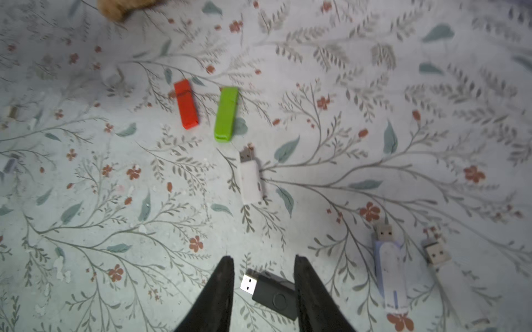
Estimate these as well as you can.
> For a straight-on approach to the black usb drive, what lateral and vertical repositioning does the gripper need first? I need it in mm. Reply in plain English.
Relative to where the gripper currently aims, the black usb drive lies 8 mm to the right and 74 mm down.
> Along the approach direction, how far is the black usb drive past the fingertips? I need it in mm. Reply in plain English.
The remaining forward travel before the fingers are even with the black usb drive is 31 mm.
